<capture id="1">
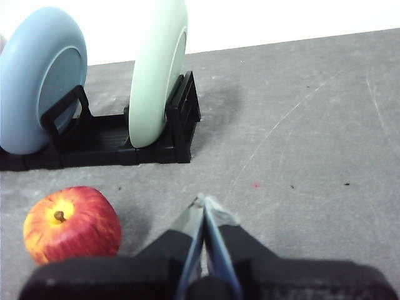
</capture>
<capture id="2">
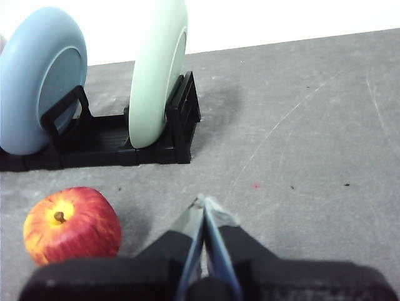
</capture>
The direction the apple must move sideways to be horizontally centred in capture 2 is right.
